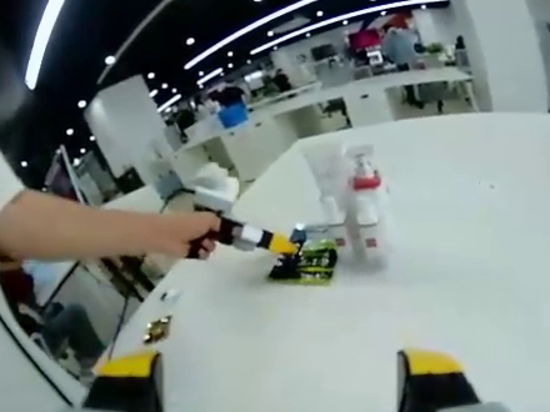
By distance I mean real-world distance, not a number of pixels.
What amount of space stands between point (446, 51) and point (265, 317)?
17.383ft

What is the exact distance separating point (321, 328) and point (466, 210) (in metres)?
0.323

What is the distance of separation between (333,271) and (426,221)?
18.7 centimetres

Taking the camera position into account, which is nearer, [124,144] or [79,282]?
[79,282]

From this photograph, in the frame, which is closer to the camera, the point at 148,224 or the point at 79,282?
the point at 148,224

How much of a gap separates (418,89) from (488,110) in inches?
42.18

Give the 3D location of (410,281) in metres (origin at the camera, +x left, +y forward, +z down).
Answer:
(-0.183, 0.308, 0.097)

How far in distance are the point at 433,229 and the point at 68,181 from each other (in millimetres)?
813

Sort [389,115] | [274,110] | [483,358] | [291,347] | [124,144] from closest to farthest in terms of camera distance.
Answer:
[483,358] → [291,347] → [389,115] → [274,110] → [124,144]

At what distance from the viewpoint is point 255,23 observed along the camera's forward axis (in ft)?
14.280

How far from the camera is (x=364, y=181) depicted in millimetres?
329

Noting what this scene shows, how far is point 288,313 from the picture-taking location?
0.351m

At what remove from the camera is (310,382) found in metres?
0.243

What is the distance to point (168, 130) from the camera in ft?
12.056

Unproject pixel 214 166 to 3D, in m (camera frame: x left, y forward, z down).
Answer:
(0.093, 0.395, -0.062)

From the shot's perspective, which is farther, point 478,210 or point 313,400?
point 478,210

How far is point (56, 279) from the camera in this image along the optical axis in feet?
1.472

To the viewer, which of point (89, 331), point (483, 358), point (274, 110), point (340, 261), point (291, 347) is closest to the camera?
point (483, 358)

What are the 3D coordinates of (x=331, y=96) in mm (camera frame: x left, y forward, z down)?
(-538, 2351, -1075)

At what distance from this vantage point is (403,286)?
12.10 inches

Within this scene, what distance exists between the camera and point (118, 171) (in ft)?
13.336

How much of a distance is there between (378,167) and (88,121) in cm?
498.3

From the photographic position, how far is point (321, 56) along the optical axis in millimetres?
5101
